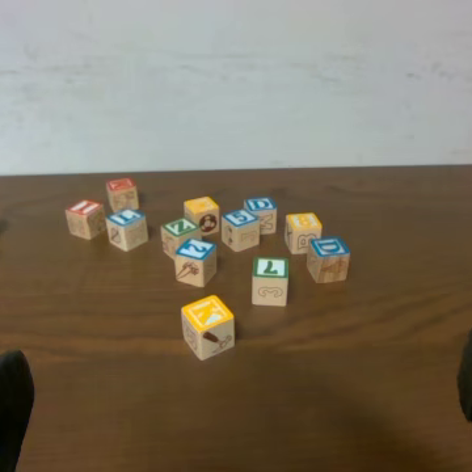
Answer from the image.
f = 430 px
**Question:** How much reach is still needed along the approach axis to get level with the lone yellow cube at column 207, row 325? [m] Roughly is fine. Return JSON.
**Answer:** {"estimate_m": 0.18}

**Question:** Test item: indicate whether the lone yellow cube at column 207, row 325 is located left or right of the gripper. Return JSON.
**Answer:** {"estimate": "left"}

